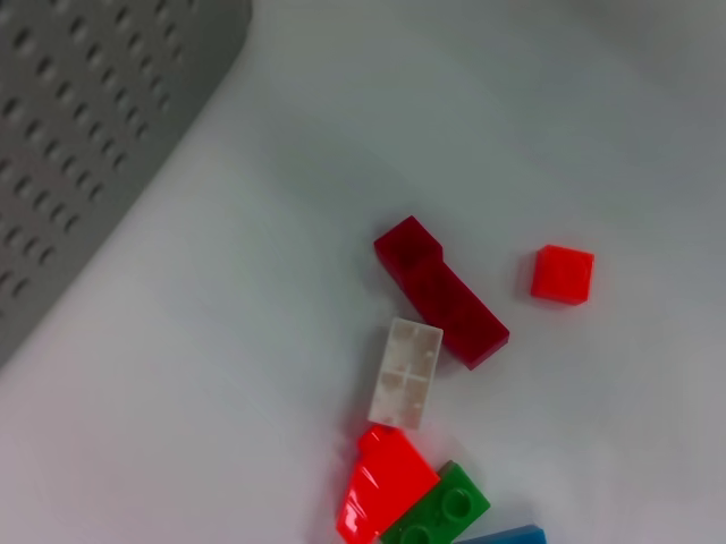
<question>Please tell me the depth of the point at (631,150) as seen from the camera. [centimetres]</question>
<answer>The depth is 23.4 centimetres.</answer>
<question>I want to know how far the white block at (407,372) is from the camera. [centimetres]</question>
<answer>Somewhere near 20.6 centimetres.</answer>
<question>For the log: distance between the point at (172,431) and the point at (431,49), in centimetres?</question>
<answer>roughly 15.0 centimetres</answer>
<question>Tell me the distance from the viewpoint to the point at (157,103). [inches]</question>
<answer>Approximately 7.3 inches.</answer>
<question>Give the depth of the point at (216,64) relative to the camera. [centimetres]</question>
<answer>Roughly 20.9 centimetres.</answer>
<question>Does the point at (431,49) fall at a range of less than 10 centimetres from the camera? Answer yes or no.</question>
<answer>no</answer>
